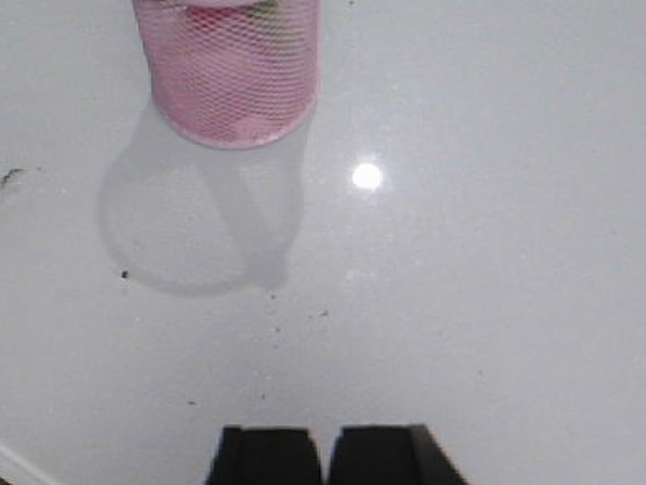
### Using depth, how far is the spot at (622, 157) from the spot at (106, 87), in mm? Roughly is fine.
249

### What's the range from the camera to the spot at (569, 184), in mm? Roughly is fine.
379

### With the spot at (166, 426) as zero, what's the depth of the spot at (106, 87), in mm? Roughly is fine.
77

### Estimate how far from the lens the spot at (281, 41) is. Use mm. Roughly is fine.
329

### Checking: how far is the spot at (408, 143) from my camera right now, in mm? Roughly is fine.
387

### Depth reading at the spot at (387, 308), in mm? Roughly is fine.
346

### The spot at (622, 157) is less than 230 mm from camera, true? Yes or no?
No

### Determine the distance from the spot at (569, 184) to the spot at (387, 308). Use mm. Roughly is fine.
108

